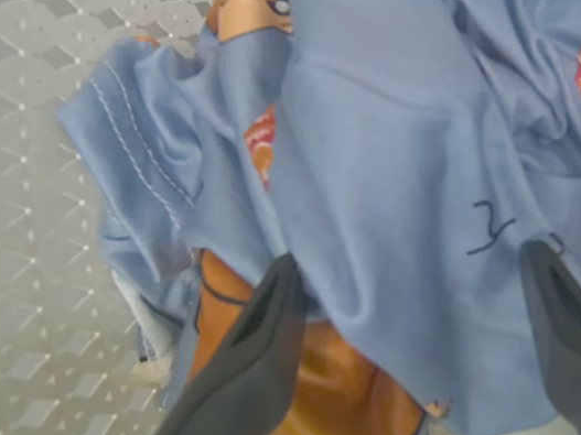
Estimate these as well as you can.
Operator: Identify the one closer to the camera: the spot at pixel <503, 324> or the spot at pixel <45, 425>. Use a full sentence.
Robot: For the spot at pixel <503, 324> versus the spot at pixel <45, 425>, closer to the camera is the spot at pixel <503, 324>.
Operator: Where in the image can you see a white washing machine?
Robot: I can't see the white washing machine here.
Operator: Depth to the clothes at <385, 140>, please. (in centimetres) Use a full sentence.
Robot: From where the picture was taken, the clothes at <385, 140> are about 8.6 cm away.
Operator: What's the camera's distance to the spot at pixel <53, 389>? (in centimetres) Use a full sentence.
Robot: Looking through the camera, the spot at pixel <53, 389> is about 15.1 cm away.
